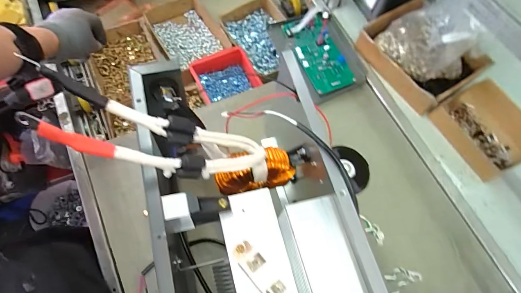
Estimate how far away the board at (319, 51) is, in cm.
64.9
